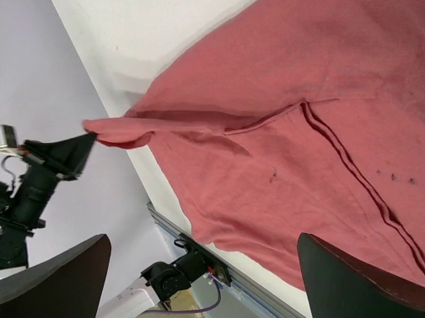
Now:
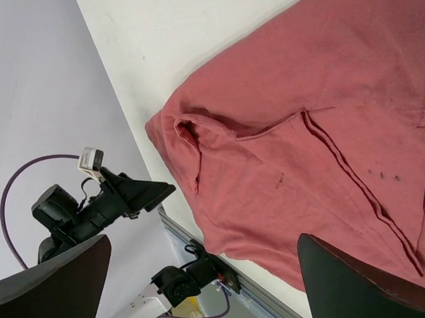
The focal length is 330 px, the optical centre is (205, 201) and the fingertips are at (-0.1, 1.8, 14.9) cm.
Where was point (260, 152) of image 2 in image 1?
[251, 147]
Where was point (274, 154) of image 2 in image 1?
[268, 149]
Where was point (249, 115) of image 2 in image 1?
[239, 106]
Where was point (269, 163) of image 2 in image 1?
[262, 158]
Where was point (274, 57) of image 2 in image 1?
[267, 41]
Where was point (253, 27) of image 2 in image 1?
[243, 5]
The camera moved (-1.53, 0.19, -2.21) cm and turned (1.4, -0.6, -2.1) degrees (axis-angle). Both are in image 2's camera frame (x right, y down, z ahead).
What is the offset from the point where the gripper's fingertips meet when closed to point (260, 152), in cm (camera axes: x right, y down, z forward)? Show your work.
Same point in image 1: (251, 147)
Lens distortion: small
Corrected for the turn = (251, 147) rotated by (-1.4, 0.6, 2.1) degrees = (256, 157)
Parallax in y = 157 - 152 = 5 px, too small to triangulate
Depth ≈ 36.7 cm
Right of the camera = (x - centre x) × depth / focal length = (260 - 205) × 36.7 / 330 = 6.1 cm
Down from the camera = (y - centre y) × depth / focal length = (152 - 201) × 36.7 / 330 = -5.4 cm
From the fingertips = (right, down, depth) - fingertips = (6.1, -5.4, 36.7) - (-0.1, 1.8, 14.9) = (6.2, -7.2, 21.8) cm
Between the fingers? no
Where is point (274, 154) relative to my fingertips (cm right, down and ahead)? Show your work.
Same point in image 1: (268, 149)
Lens distortion: small
Corrected for the turn = (268, 149) rotated by (-1.4, 0.6, 2.1) degrees = (273, 160)
Parallax in y = 160 - 154 = 6 px, too small to triangulate
Depth ≈ 35.9 cm
Right of the camera = (x - centre x) × depth / focal length = (274 - 205) × 35.9 / 330 = 7.5 cm
Down from the camera = (y - centre y) × depth / focal length = (154 - 201) × 35.9 / 330 = -5.1 cm
From the fingertips = (right, down, depth) - fingertips = (7.5, -5.1, 35.9) - (-0.1, 1.8, 14.9) = (7.6, -6.9, 21.0) cm
Between the fingers? no
